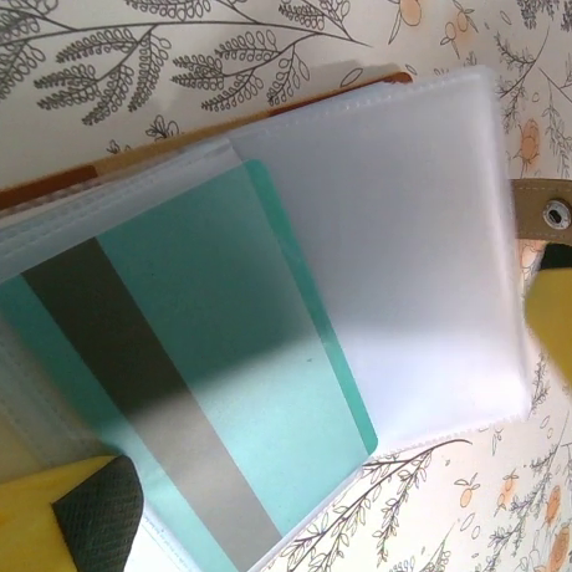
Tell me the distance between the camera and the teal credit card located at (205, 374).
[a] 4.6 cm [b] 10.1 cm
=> [b]
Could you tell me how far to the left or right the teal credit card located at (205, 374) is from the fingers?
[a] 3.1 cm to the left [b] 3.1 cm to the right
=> [a]
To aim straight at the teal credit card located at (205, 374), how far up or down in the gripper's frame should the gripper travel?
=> 1.4 cm up.
